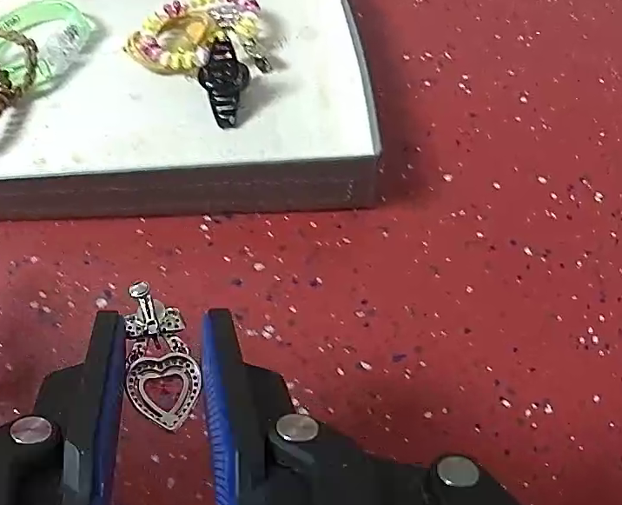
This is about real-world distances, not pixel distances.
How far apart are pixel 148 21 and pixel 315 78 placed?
0.332ft

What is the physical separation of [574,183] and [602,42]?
13.7 cm

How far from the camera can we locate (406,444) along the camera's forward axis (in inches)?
7.51

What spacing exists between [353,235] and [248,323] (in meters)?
0.06

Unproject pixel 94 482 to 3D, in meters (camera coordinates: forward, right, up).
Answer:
(0.066, -0.028, -0.033)

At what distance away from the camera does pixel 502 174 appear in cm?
25.2

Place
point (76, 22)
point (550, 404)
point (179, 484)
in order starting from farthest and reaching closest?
point (76, 22) > point (550, 404) > point (179, 484)

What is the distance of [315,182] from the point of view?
0.711 ft

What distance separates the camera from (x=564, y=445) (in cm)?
19.0

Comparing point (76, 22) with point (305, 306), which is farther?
point (76, 22)

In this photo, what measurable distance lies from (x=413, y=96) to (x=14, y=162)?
21.5 centimetres

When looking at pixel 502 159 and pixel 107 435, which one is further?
pixel 502 159

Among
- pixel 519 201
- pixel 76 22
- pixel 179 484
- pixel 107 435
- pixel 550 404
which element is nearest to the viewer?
pixel 107 435

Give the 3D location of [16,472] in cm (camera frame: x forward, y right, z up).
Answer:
(6.1, -3.8, -3.2)

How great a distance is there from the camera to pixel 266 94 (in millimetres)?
267

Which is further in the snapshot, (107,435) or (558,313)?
(558,313)

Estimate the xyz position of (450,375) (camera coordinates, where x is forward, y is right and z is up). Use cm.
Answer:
(20.4, 5.7, -4.8)

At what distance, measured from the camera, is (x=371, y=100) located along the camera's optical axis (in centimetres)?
22.4

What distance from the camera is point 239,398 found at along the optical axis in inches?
3.41

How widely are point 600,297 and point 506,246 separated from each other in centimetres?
5.3

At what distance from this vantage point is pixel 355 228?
23.5 centimetres

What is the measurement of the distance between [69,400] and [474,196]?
208 mm

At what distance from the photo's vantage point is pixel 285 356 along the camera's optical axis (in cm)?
20.5
